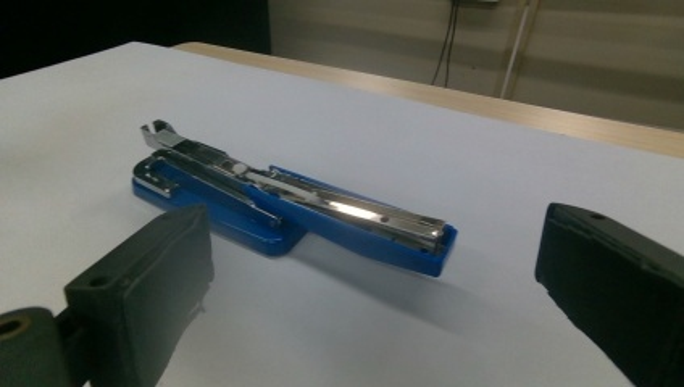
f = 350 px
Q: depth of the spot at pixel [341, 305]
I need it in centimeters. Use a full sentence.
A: The spot at pixel [341, 305] lies at roughly 17.1 cm from the camera.
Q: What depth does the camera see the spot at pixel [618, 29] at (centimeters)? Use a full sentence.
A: The spot at pixel [618, 29] is at a depth of 109.0 cm.
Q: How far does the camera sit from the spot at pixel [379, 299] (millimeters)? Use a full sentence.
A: In camera coordinates, the spot at pixel [379, 299] has a depth of 173 mm.
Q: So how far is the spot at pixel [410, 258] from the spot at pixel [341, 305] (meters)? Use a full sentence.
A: The distance of the spot at pixel [410, 258] from the spot at pixel [341, 305] is about 0.043 m.
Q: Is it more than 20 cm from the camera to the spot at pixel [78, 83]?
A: Yes
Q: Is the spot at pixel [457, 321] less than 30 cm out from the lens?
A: Yes
